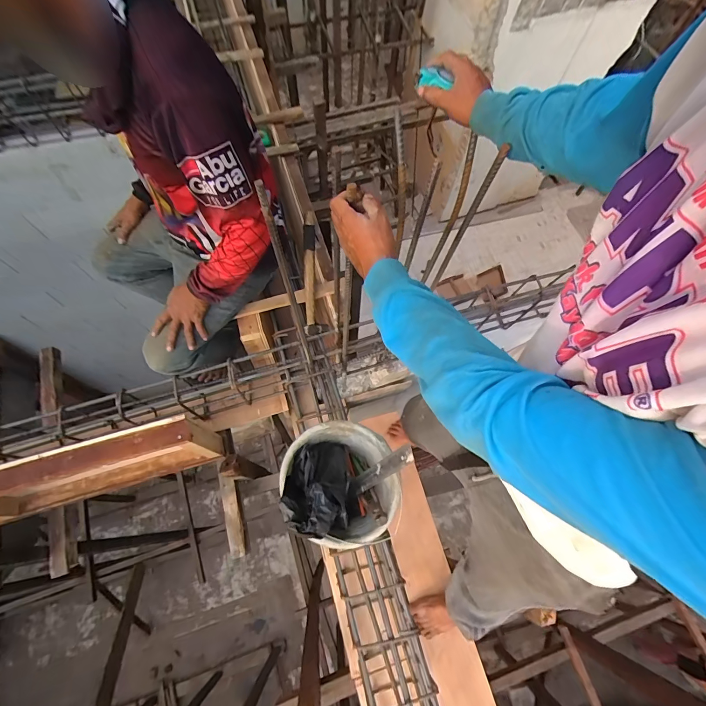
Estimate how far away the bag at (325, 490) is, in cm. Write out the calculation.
Edges: (320, 441), (320, 539)
Actual size across the view ≈ 20.3 cm
Size in pixels = 539 - 441 = 98 px
Focal length ≈ 360 px
Distance = focal length × actual size / size in pixels = 360 × 20.3 / 98 = 74.6 cm
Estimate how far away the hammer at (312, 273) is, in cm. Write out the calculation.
Edges: (307, 211), (314, 334)
Actual size across the view ≈ 35.2 cm
Size in pixels = √((314 - 307)² + (334 - 211)²) = 123 px
Distance = focal length × actual size / size in pixels = 360 × 35.2 / 123 = 103.0 cm
